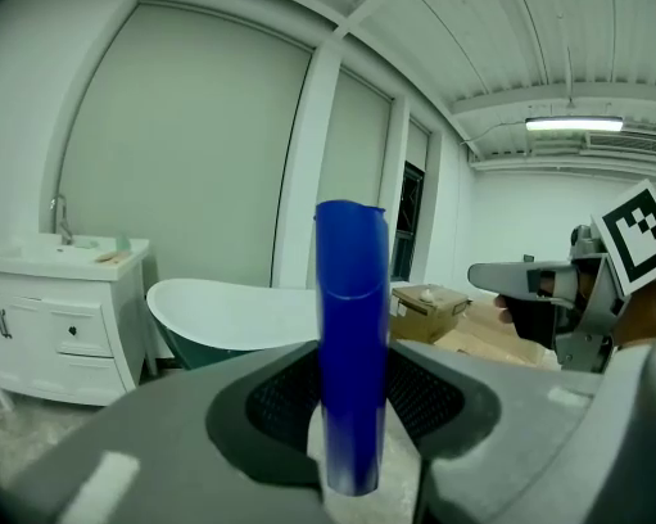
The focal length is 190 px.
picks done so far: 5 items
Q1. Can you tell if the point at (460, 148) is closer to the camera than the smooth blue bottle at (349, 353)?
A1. No

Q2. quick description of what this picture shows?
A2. A gripper's-eye view of a smooth blue cylindrical object between the jaws, in a white room with a freestanding bathtub, a sink cabinet, cardboard and another gripper-like device with a black and white marker on the right.

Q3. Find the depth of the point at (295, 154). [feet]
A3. ~4.0 feet

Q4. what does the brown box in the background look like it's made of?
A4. It looks like it's made of cardboard.

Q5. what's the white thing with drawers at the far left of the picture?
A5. It's a white vanity cabinet with a sink and faucet on top.

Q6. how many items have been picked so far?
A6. 5 items have been picked so far.

